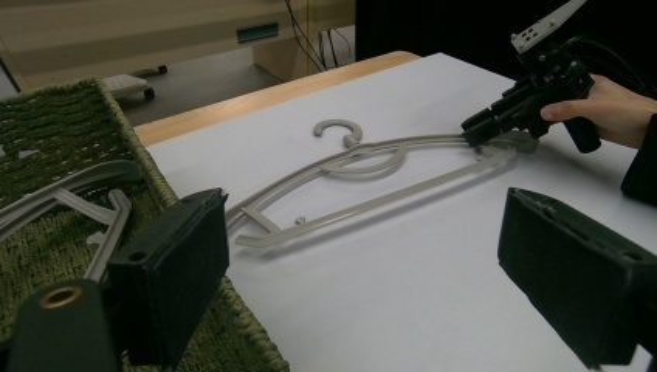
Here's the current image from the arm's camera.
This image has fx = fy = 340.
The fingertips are 16.2 cm off the tabletop.
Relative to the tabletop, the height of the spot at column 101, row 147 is 5.4 cm.
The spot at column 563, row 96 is 9.0 cm above the tabletop.
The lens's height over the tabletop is 23.9 cm.
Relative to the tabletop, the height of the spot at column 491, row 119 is 4.4 cm.
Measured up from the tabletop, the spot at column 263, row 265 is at 0.0 cm.
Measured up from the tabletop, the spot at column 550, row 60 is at 12.0 cm.
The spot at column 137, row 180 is 1.6 cm above the tabletop.
